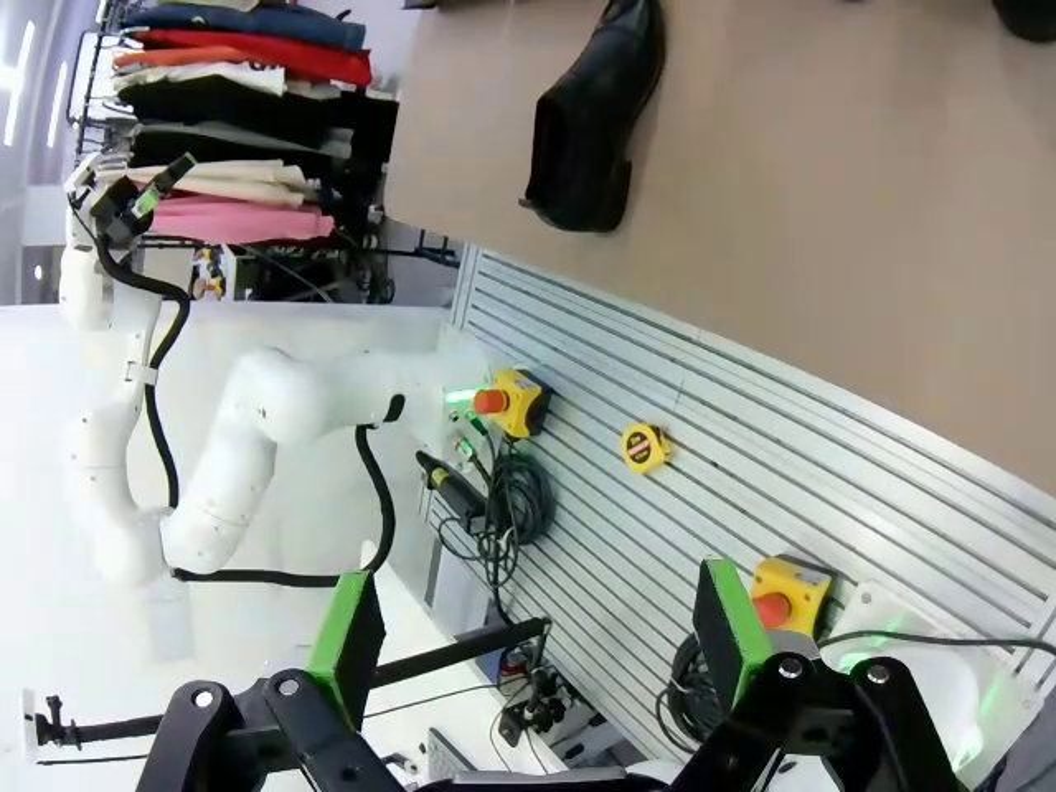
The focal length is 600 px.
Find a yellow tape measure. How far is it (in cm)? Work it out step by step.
Location: (645, 444)
Opposite edges: (634, 424), (656, 468)
Apparent size = sqrt((656 - 634)^2 + (468 - 424)^2) = 49 px
Actual size: about 6.1 cm
Distance = focal length * actual size / apparent size = 600 * 6.1 / 49 = 74.7 cm
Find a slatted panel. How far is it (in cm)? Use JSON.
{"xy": [744, 494], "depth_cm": 63.2}
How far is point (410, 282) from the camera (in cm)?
299.9
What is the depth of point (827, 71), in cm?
38.1
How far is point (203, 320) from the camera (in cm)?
166.6
